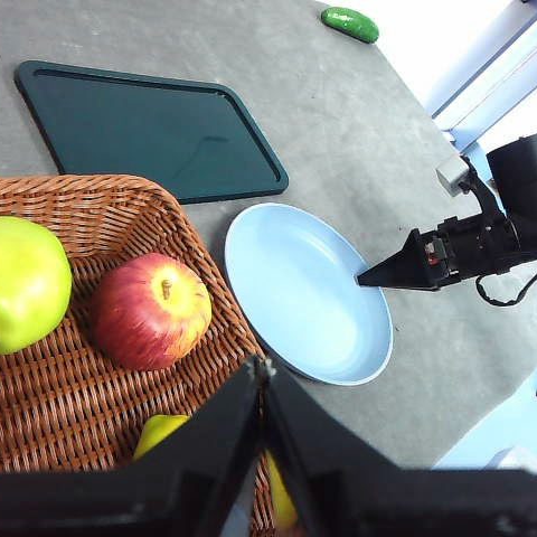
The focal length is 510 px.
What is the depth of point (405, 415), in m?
0.500
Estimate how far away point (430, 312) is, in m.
0.627
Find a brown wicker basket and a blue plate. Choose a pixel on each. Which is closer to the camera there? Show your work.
Brown wicker basket: pixel (55, 407), depth ≈ 30.5 cm
Blue plate: pixel (291, 267), depth ≈ 52.3 cm
Depths: 30.5 < 52.3
Closer to the camera: brown wicker basket
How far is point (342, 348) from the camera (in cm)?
49.9
